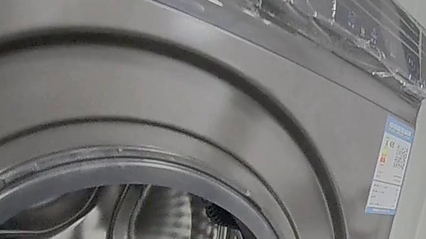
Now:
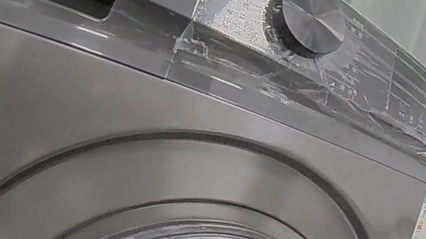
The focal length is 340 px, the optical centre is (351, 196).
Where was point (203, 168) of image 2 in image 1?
[119, 79]
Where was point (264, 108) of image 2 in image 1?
[188, 6]
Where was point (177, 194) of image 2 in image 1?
[89, 111]
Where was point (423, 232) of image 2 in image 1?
[387, 166]
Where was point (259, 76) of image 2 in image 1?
out of view
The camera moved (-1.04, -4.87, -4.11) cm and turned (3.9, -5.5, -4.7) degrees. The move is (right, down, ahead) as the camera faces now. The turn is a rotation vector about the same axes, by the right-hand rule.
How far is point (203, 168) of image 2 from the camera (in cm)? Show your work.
Match in image 1: (119, 79)
Lens distortion: too large to triangulate
Estimated depth ≈ 23.5 cm
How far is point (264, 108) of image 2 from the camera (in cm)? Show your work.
Match in image 1: (188, 6)
Lens distortion: too large to triangulate
Estimated depth ≈ 24.0 cm
